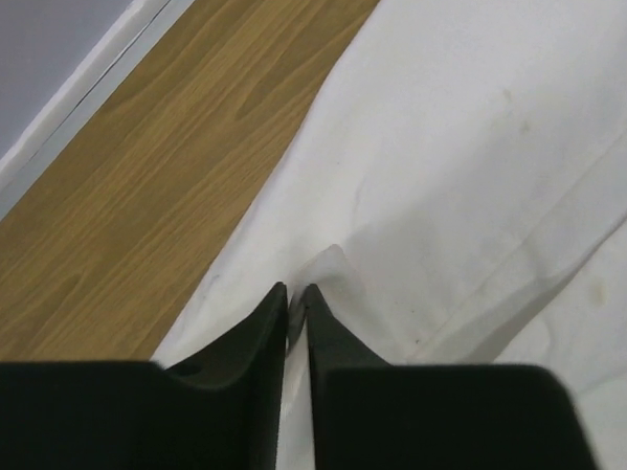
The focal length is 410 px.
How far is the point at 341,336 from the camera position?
0.094 meters

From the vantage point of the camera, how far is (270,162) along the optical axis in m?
0.217

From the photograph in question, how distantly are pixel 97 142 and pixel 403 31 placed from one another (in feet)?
0.632

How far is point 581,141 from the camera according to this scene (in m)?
0.166

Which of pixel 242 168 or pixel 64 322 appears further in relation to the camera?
pixel 64 322

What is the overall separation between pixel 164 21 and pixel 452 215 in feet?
0.644

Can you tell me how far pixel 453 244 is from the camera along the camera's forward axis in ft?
0.600

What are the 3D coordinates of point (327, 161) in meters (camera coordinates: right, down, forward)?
(0.006, -0.035, 0.196)

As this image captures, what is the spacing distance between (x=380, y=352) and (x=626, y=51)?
0.160 m

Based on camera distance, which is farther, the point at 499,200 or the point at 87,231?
the point at 87,231

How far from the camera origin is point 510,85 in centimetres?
17.3

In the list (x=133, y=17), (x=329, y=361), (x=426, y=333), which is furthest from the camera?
(x=133, y=17)

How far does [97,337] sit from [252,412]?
229mm

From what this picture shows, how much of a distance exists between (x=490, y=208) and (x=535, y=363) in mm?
71

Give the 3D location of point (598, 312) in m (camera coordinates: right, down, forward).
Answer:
(0.114, 0.031, 0.163)

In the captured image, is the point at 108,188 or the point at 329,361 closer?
the point at 329,361

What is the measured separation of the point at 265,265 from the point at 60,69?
18.7 cm

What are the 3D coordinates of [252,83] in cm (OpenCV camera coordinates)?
(-3.2, -8.1, 21.9)

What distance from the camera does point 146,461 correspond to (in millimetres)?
37

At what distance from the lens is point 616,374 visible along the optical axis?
0.527 feet

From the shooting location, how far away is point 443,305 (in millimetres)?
186

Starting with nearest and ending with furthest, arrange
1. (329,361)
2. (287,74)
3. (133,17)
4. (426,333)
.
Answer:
(329,361) < (426,333) < (287,74) < (133,17)

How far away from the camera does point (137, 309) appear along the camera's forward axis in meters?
0.249
